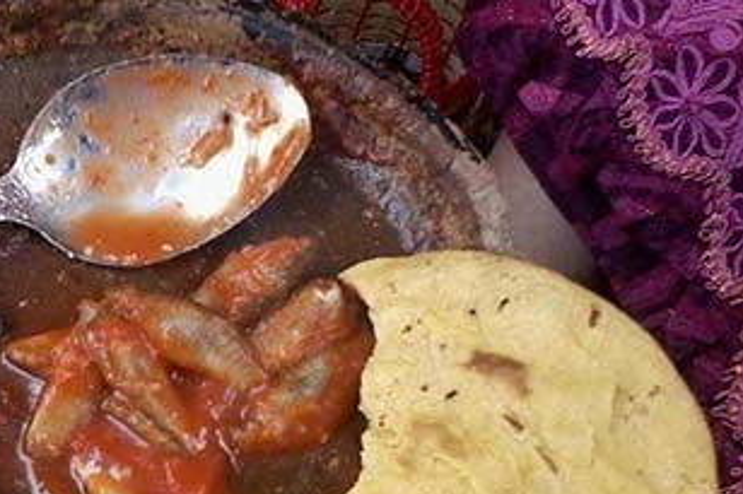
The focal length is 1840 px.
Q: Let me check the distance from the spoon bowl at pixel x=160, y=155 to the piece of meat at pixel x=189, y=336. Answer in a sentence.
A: That's roughly 5.1 cm.
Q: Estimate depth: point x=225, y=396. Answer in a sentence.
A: The camera is 42.1 cm from point x=225, y=396.
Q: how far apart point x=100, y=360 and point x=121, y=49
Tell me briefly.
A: Approximately 8.9 cm.
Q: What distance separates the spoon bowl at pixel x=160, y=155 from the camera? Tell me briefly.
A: Looks like 44.1 cm.
